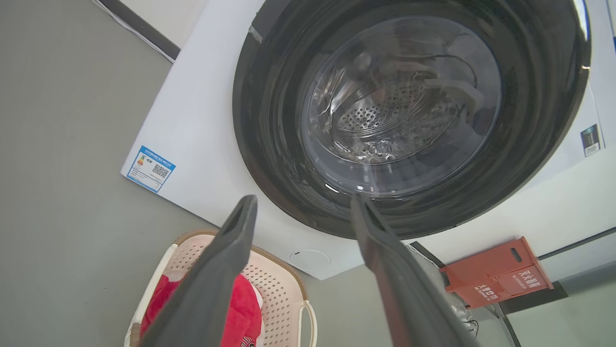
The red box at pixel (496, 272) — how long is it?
about 411 millimeters
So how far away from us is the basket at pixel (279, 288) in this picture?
about 513 millimeters
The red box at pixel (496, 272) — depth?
about 1107 millimeters
